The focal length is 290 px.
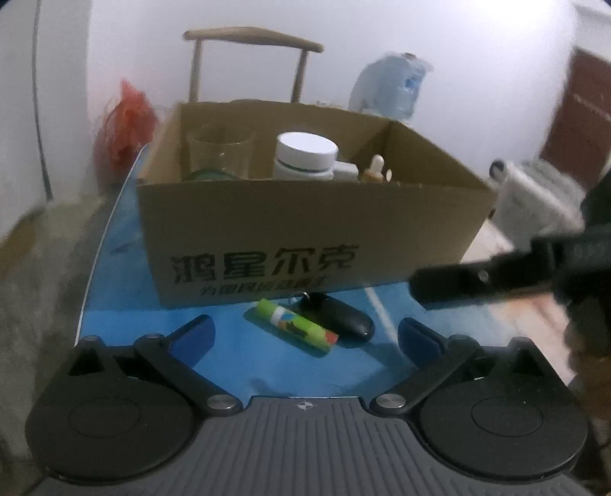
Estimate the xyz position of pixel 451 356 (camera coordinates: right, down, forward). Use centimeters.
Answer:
(4.7, 3.2, 8.0)

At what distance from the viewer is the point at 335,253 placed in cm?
21.8

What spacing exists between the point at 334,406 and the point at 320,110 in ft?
1.165

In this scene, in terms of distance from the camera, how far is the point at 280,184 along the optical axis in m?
0.158

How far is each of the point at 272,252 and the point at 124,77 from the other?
4.811 ft

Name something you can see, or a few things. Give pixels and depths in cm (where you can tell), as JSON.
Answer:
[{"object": "wooden chair", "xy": [252, 38], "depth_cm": 67.2}, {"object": "clear glass", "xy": [220, 153]}, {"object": "dark door", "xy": [581, 115]}, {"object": "blue mat", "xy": [229, 355], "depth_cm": 19.7}, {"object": "green tube", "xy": [296, 330], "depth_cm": 20.7}, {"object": "red bag", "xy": [126, 126], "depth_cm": 83.3}]

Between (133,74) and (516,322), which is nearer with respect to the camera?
(516,322)

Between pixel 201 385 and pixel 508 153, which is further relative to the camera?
pixel 508 153

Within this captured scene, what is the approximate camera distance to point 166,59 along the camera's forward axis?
109.6cm

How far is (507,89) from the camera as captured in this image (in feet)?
4.891

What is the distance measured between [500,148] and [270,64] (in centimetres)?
193.5

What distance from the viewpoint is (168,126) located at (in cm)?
22.1

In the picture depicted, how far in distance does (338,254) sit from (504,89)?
2.333m

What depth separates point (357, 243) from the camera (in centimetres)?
21.6

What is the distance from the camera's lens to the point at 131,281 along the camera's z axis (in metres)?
0.219

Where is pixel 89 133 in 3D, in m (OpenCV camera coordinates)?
(-0.845, -0.480, 0.803)

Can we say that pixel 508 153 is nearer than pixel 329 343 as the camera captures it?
No

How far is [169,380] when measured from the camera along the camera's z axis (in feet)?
0.219
